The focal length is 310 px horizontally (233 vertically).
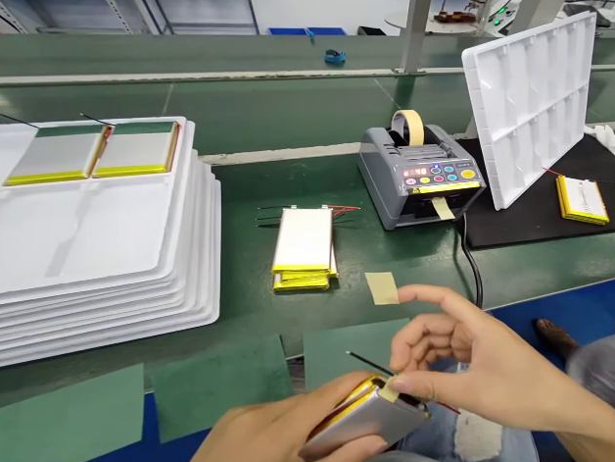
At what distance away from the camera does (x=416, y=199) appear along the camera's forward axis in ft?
1.115

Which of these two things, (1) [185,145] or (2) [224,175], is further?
(2) [224,175]

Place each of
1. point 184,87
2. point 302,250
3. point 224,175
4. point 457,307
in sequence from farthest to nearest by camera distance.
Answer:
point 184,87 > point 224,175 > point 302,250 > point 457,307

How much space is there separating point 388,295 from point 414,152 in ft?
0.851

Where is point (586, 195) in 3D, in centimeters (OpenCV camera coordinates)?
(46.4, -7.5, 41.7)

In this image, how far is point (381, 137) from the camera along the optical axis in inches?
15.29

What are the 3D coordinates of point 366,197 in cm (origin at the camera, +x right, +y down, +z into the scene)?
(9.7, -7.3, 49.0)

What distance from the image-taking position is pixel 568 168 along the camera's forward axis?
48.7cm

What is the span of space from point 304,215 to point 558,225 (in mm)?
389

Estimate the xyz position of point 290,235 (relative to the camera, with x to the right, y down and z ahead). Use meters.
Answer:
(-0.017, 0.006, 0.391)

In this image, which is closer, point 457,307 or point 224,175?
point 457,307

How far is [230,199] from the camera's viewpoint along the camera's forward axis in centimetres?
51.1

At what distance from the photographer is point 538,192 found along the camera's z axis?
1.475ft

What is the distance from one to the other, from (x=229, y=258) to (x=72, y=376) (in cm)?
19.6

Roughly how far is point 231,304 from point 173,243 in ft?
0.437

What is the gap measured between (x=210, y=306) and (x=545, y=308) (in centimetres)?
137.0

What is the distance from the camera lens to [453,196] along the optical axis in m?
0.348

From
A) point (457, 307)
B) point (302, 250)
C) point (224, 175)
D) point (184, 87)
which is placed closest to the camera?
point (457, 307)

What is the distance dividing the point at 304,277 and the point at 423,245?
179 millimetres

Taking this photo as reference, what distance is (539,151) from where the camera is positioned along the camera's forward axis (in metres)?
0.450

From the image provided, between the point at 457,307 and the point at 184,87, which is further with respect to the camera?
the point at 184,87

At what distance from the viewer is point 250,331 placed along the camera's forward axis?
0.375 m

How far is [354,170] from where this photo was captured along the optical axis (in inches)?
21.19
